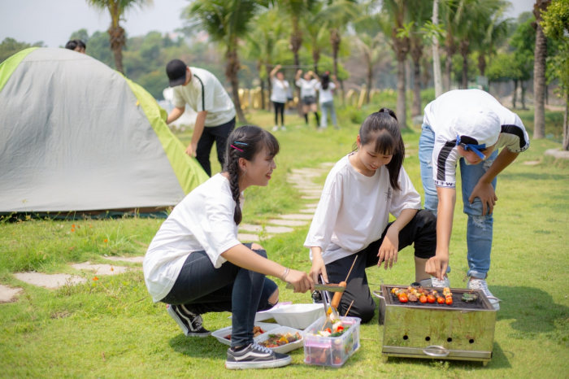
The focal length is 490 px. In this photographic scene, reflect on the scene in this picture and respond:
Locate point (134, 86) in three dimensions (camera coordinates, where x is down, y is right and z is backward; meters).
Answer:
(-1.18, -1.72, -5.68)

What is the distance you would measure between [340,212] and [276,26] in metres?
21.3

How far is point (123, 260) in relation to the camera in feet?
12.9

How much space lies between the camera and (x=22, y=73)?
523 cm

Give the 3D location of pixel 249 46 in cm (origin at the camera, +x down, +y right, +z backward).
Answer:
(-704, -171, -2442)

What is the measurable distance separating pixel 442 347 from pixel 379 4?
38.6 feet

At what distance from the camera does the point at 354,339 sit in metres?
2.41

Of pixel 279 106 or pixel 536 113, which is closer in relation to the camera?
pixel 536 113

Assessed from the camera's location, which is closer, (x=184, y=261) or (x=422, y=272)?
(x=184, y=261)

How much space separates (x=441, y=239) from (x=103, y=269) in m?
2.49

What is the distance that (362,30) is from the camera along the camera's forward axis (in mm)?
20219

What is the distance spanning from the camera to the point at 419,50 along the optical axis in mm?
17953

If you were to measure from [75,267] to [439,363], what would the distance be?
2.73 metres

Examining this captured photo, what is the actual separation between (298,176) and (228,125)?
259 centimetres

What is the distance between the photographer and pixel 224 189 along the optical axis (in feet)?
7.53

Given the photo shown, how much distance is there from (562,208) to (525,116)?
13.1 metres

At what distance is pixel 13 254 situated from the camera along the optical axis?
3.72m

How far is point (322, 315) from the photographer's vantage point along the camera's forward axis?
2.71 meters

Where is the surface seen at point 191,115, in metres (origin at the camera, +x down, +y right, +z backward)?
(-2.56, -3.24, -17.22)

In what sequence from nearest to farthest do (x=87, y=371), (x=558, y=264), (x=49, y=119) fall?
(x=87, y=371) → (x=558, y=264) → (x=49, y=119)

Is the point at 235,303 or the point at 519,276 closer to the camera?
the point at 235,303

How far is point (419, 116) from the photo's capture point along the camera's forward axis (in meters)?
16.3

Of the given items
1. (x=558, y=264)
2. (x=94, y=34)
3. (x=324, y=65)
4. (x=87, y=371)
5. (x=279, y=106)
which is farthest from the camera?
(x=324, y=65)
